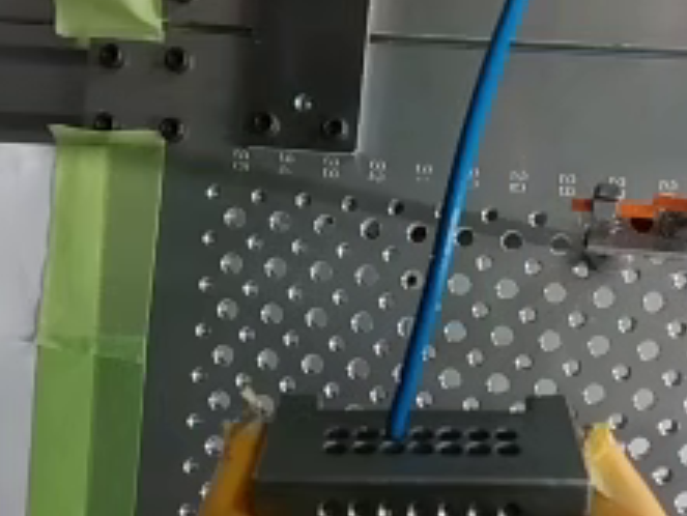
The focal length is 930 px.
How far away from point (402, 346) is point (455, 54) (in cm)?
12.4

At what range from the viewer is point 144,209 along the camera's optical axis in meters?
0.420

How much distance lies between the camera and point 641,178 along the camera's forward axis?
0.377m

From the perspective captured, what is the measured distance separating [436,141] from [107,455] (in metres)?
0.199

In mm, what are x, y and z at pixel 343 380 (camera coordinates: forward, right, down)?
(398, 0, 53)

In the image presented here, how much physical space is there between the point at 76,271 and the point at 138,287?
3.0 cm

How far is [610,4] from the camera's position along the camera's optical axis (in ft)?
1.259

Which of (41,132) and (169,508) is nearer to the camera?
(169,508)

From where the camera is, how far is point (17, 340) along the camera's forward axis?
1.411 ft

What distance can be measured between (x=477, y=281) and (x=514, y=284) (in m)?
0.016

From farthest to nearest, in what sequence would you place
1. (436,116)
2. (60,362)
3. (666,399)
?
1. (60,362)
2. (436,116)
3. (666,399)

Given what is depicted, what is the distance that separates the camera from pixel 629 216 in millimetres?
226

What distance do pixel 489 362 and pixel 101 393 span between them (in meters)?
0.172

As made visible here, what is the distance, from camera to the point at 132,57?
0.424 meters

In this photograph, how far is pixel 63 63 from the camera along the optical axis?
0.439 metres

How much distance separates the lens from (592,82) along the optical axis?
384 millimetres

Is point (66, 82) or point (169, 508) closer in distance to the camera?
point (169, 508)

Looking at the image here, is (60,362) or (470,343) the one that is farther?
(60,362)

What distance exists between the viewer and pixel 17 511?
1.398 feet

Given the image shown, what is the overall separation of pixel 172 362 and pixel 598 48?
0.224 m

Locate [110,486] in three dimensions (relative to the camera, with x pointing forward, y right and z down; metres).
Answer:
(0.417, -0.103, 0.101)

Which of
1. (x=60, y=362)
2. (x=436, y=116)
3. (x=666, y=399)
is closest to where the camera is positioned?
(x=666, y=399)

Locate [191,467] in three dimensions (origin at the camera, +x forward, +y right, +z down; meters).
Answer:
(0.412, -0.067, 0.093)
